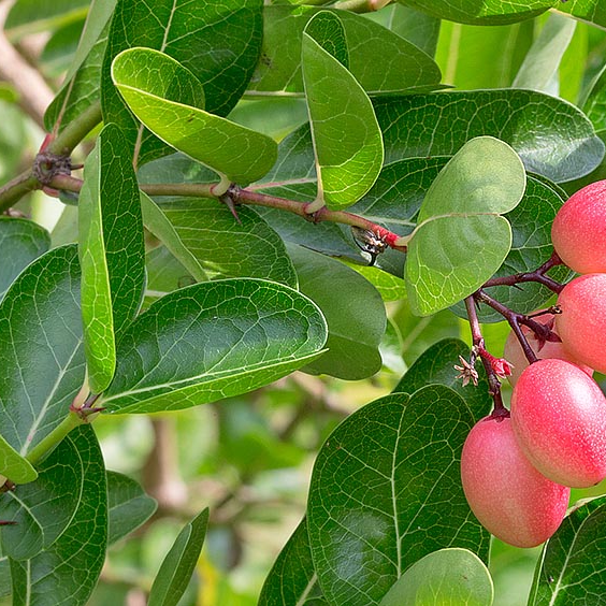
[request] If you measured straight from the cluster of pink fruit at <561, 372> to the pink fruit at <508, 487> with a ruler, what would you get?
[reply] 2.1 centimeters
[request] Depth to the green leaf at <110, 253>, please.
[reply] 26.2 centimeters
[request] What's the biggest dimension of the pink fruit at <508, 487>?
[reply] 2.1 centimeters
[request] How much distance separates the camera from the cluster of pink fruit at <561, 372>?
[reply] 26.1 centimeters
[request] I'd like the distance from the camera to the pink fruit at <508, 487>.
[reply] 26.6 centimeters
